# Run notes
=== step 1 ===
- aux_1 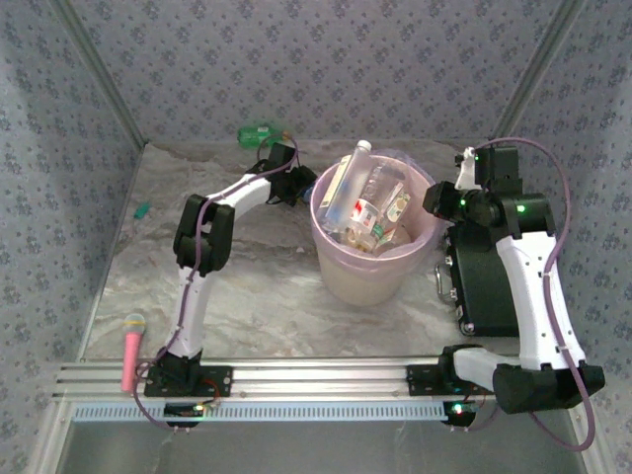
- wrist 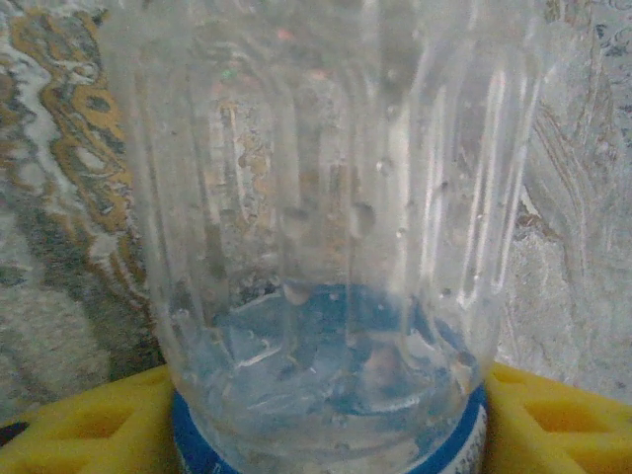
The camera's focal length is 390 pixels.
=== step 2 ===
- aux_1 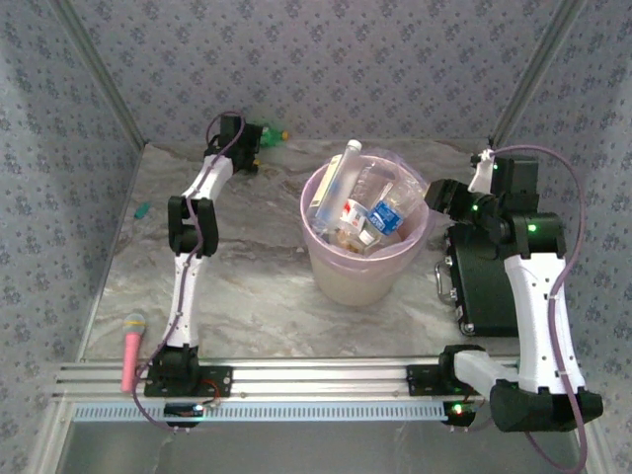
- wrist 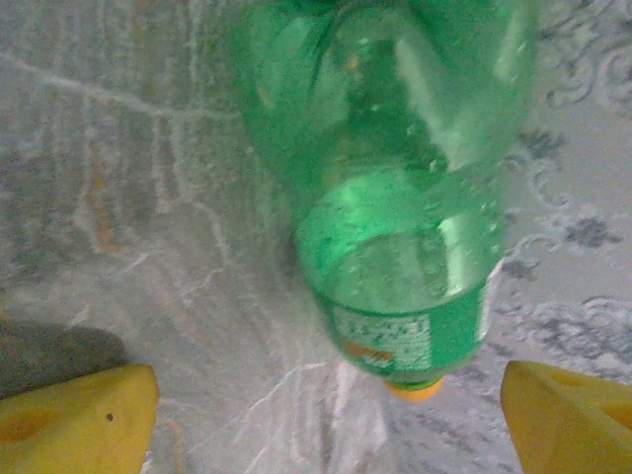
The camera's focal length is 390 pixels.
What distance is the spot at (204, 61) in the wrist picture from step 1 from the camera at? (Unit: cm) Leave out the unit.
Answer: 7.6
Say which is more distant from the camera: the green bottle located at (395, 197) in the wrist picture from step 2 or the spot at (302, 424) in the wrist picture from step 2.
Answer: spot at (302, 424) in the wrist picture from step 2
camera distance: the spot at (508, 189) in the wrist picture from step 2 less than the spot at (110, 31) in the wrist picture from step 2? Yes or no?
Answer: no
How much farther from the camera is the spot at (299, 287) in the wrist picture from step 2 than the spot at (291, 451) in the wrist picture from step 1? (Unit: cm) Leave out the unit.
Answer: 8.2
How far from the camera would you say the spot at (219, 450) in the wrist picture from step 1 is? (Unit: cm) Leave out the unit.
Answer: 6.3
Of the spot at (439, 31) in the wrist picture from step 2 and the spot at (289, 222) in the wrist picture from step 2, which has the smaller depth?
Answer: spot at (439, 31) in the wrist picture from step 2
